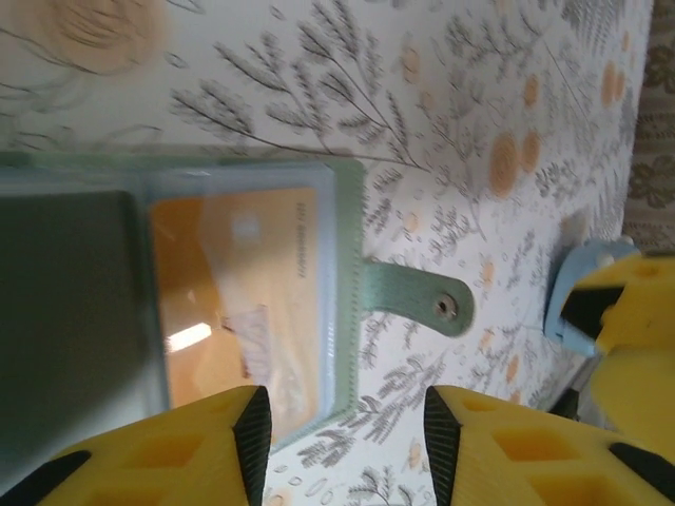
ok so the card holder at (74, 295) and pixel (651, 59), which one is further away from the camera in this shot pixel (651, 59)
Are the camera and pixel (246, 140) separated by more than 6.6 cm? Write 1 for yes and 0 for no. 1
How much distance separates the camera from pixel (146, 275)? Roughly is fine. approximately 10 cm
From the camera, how far is pixel (523, 91)? Roughly is fine. approximately 25 cm
In the actual world, pixel (477, 55) is how far from the card holder at (74, 295)? Roughly is fine. approximately 21 cm
What distance separates pixel (523, 91) from pixel (651, 59)? Roughly is fine. approximately 39 cm
